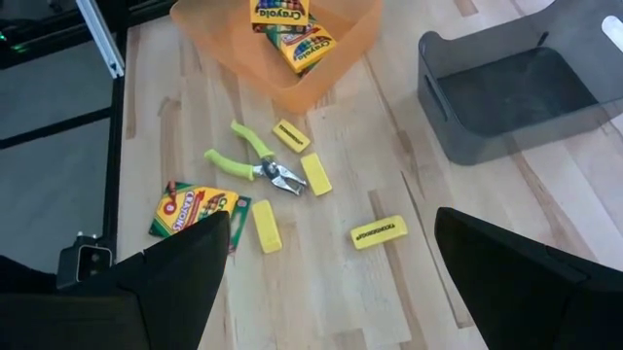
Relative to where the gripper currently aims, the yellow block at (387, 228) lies 7 centimeters to the right and 12 centimeters down.
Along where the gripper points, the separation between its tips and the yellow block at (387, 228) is 20 centimeters.
